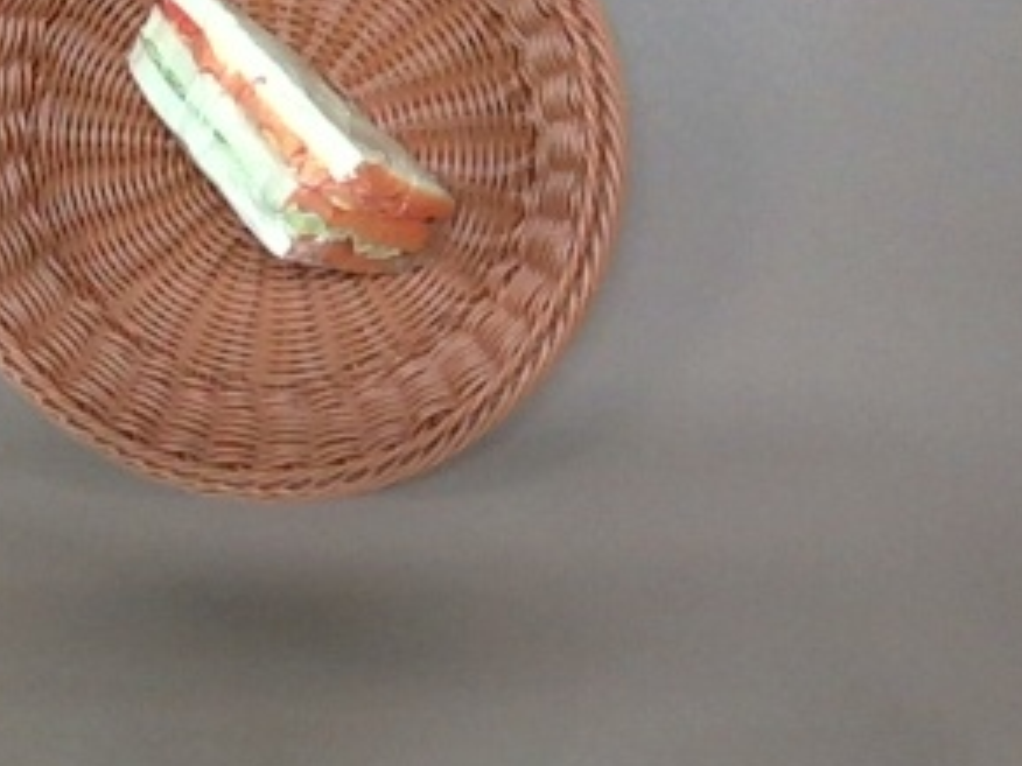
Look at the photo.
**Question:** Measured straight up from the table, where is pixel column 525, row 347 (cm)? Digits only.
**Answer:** 4.5

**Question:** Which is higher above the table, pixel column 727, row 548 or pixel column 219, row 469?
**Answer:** pixel column 219, row 469

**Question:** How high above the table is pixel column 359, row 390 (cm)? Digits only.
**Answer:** 1.8

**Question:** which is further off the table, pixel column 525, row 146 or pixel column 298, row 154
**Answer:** pixel column 298, row 154

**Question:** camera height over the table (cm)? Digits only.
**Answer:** 61.7

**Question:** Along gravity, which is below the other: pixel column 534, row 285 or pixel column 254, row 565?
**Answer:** pixel column 254, row 565

